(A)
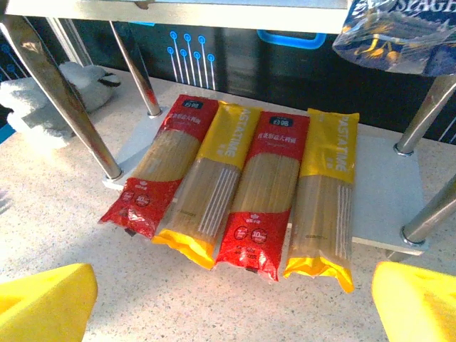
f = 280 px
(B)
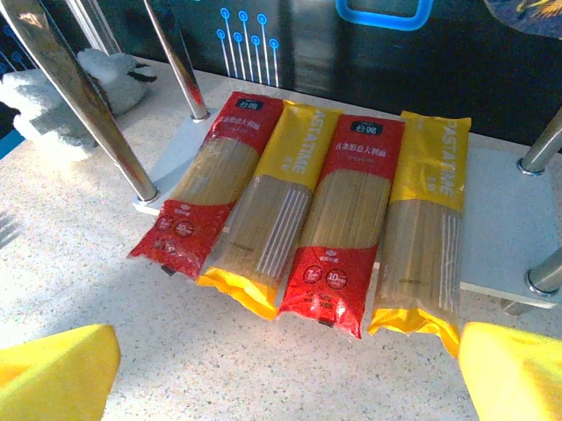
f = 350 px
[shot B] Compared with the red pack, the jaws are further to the right in the image.
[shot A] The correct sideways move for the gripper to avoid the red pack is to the right.
